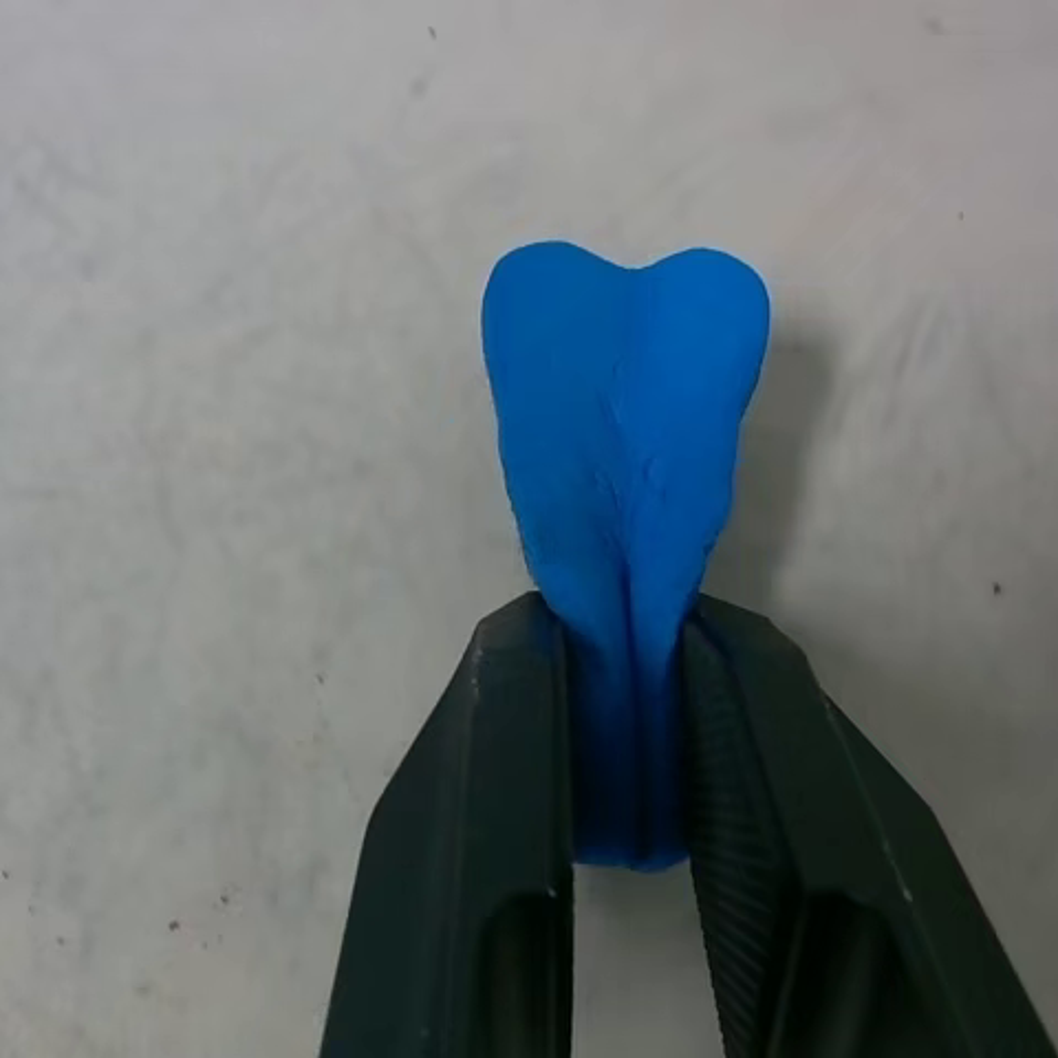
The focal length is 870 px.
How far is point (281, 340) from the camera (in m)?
0.130
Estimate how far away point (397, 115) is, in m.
0.140
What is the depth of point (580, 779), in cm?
8.5
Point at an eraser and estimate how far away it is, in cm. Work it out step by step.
Pixel: (627, 441)
Edge pixels: (595, 862), (629, 268)
Size in pixels = sqrt((629 - 595)^2 + (862 - 268)^2) = 595 px
Physical size: about 6.4 cm
Distance from the camera = focal length * physical size / size in pixels = 870 * 6.4 / 595 = 9.4 cm
